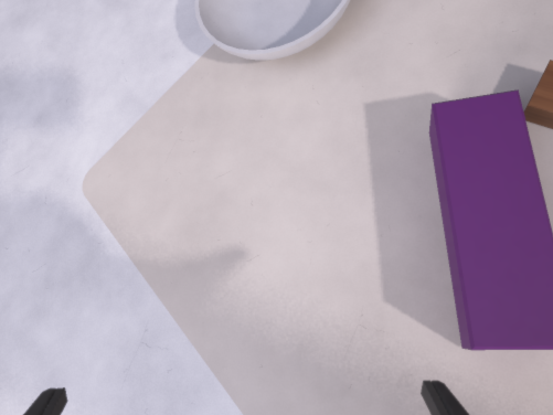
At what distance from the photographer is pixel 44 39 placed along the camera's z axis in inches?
14.78

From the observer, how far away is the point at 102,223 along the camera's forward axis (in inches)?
11.68

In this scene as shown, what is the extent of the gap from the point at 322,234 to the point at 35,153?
0.813ft

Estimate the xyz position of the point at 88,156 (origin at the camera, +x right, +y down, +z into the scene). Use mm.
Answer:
(-145, -40, 319)

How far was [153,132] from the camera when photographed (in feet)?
1.003

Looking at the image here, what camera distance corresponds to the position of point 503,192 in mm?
191

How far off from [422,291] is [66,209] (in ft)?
0.830

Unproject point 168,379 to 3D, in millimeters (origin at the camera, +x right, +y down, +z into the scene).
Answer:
(-64, 101, 250)

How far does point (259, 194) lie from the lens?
0.266 meters

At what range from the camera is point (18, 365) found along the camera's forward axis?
0.283 m

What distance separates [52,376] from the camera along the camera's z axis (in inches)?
10.75

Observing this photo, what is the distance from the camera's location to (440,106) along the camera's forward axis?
8.28 inches
